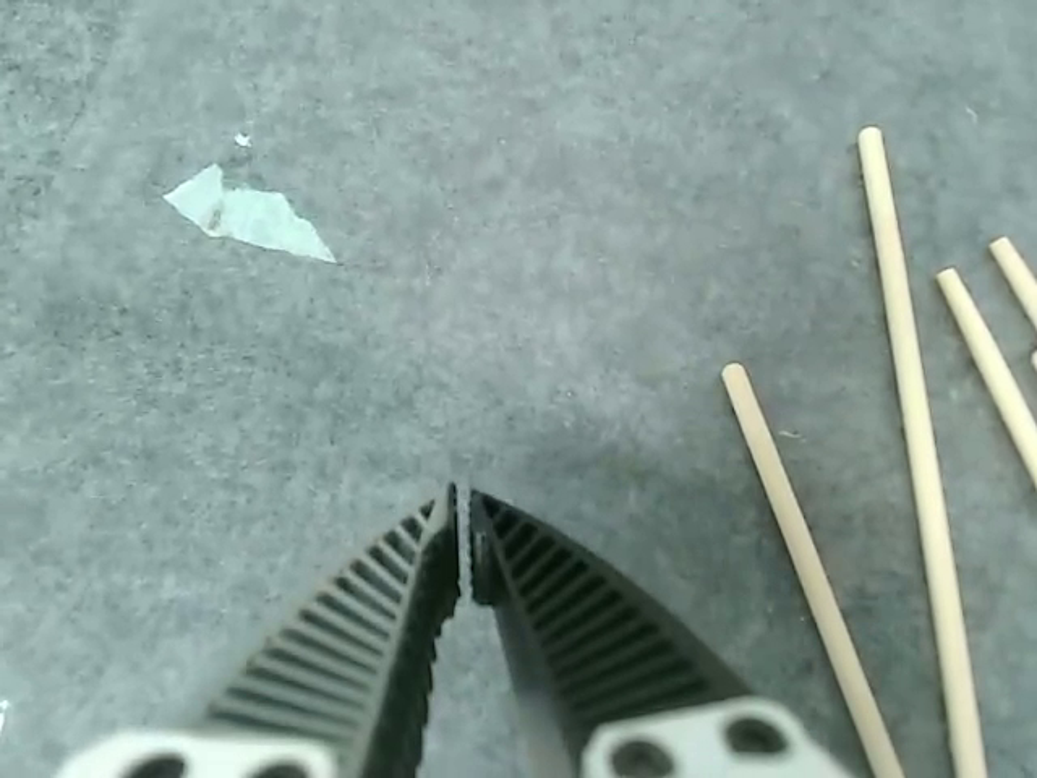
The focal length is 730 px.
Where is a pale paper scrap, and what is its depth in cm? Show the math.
Position in the image: (247, 213)
Endpoints: (178, 184), (332, 253)
Apparent span = √((332 − 178)² + (253 − 184)²) = 169 px
Physical span ≈ 3.7 cm
Distance from the camera = focal length × physical span ÷ apparent span = 730 × 3.7 ÷ 169 = 16.0 cm
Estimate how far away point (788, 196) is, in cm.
16.9
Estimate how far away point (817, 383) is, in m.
0.162
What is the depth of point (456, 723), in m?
0.143
